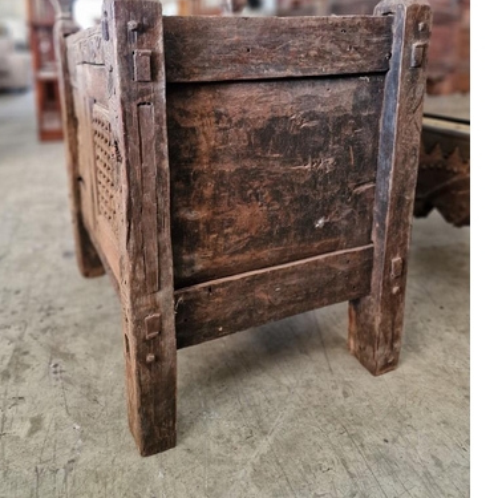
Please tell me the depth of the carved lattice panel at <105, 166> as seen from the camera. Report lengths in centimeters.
about 126.8 centimeters
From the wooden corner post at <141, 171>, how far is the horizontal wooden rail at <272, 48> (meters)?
about 0.306 meters
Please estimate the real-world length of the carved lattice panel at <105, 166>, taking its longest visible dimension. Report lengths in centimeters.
about 24.0 centimeters
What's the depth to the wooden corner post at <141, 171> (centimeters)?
about 101.3 centimeters
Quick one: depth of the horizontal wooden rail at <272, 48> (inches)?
about 42.5 inches
